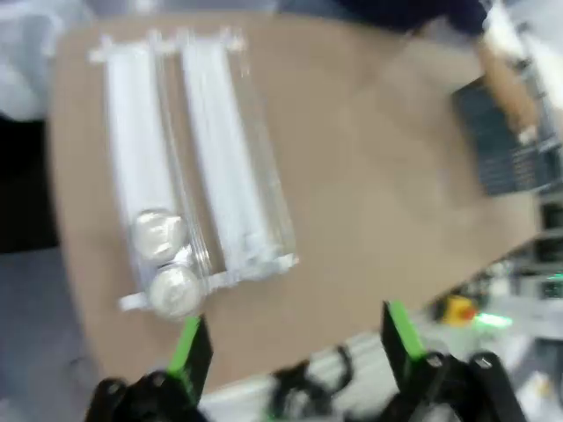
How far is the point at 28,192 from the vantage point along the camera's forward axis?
705 mm

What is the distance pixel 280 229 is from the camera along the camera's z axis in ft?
1.524

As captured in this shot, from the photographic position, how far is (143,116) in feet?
1.292

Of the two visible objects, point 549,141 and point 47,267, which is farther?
point 549,141

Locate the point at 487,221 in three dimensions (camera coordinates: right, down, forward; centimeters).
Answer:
(49.2, -1.3, 67.9)

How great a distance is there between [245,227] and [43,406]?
138.6 centimetres

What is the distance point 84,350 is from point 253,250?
43.76 inches

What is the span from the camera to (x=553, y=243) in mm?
2065

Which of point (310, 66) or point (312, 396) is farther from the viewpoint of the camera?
point (312, 396)

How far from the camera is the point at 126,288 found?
14.68 inches

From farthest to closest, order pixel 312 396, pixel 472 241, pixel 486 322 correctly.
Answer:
pixel 486 322 → pixel 472 241 → pixel 312 396

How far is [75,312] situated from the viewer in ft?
3.474

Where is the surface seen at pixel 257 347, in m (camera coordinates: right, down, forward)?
(-0.044, 0.174, 0.435)

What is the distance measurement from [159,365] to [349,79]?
1.883 ft

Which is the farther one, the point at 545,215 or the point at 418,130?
the point at 545,215

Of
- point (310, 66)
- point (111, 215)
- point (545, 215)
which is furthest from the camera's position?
point (545, 215)

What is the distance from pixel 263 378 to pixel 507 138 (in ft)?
2.477

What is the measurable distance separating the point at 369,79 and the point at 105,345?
640 mm

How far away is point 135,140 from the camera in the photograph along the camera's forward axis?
387 mm

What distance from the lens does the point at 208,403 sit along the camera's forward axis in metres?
0.528

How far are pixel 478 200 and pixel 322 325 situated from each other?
0.496 metres

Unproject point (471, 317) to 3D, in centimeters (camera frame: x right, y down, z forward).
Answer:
(45.6, 22.6, 68.1)

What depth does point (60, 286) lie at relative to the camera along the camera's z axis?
1.044 meters
